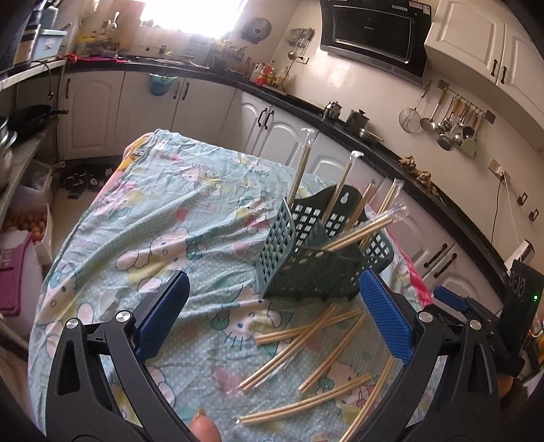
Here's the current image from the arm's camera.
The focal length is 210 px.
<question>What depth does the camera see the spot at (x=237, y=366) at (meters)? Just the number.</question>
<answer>0.184</answer>
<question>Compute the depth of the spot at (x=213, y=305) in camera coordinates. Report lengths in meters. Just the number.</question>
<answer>0.229</answer>
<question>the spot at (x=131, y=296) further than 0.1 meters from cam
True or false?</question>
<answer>True.</answer>
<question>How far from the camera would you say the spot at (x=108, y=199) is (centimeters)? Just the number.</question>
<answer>27.6</answer>
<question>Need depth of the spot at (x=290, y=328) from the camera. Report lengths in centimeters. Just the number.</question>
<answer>24.7</answer>
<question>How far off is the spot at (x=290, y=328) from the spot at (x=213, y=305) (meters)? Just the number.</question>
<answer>0.105</answer>
